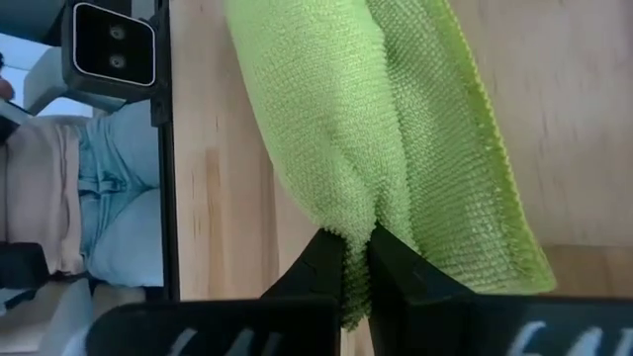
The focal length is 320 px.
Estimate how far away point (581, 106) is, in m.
0.08
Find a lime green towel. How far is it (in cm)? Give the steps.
Pixel: (370, 102)
Edges: (283, 183), (490, 107)
Apparent span = √((490 - 283)² + (183 - 107)²) = 221 px
Real span ≈ 6.8 cm
Distance = focal length · real span / apparent span = 320 · 6.8 / 221 = 9.8 cm
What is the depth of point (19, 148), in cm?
57.5
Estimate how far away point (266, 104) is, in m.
0.12
